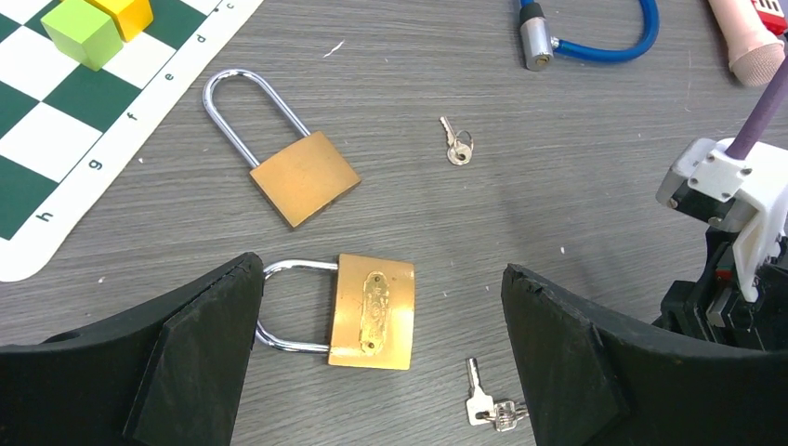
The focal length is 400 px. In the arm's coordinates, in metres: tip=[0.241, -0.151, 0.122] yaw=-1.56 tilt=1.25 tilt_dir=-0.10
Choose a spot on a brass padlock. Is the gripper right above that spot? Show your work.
Brass padlock: pixel (370, 343)
Where the gripper would land: (334, 310)
Offset right in the image ≈ 0.022 m
Offset up in the image ≈ -0.017 m
Image right, in the arm's axes = (cos(yaw), sin(yaw)) = (cos(-1.56), sin(-1.56)) = (0.011, -1.000)
Image up, in the arm's axes = (-sin(yaw), cos(yaw)) = (1.000, 0.011)
Move = offset right × image right + offset up × image up = 0.022 × (0.011, -1.000) + (-0.017) × (1.000, 0.011) = (-0.017, -0.022) m
Goal = tip + move = (0.241, -0.151) + (-0.017, -0.022) = (0.224, -0.173) m
Length of the move = √((-0.017)² + (-0.022)²) = 0.028 m
Lined up (within 0.02 m)? 0.028 ≥ 0.02, so no
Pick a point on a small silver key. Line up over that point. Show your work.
Small silver key: pixel (461, 150)
Where the gripper would land: (334, 310)
Offset right in the image ≈ 0.096 m
Offset up in the image ≈ 0.131 m
Image right, in the arm's axes = (cos(yaw), sin(yaw)) = (cos(-1.56), sin(-1.56)) = (0.011, -1.000)
Image up, in the arm's axes = (-sin(yaw), cos(yaw)) = (1.000, 0.011)
Move = offset right × image right + offset up × image up = 0.096 × (0.011, -1.000) + 0.131 × (1.000, 0.011) = (0.132, -0.095) m
Goal = tip + move = (0.241, -0.151) + (0.132, -0.095) = (0.373, -0.246) m
Length of the move = √(0.132² + (-0.095)²) = 0.163 m
Lined up before the move (within 0.02 m)? 0.163 ≥ 0.02, so no
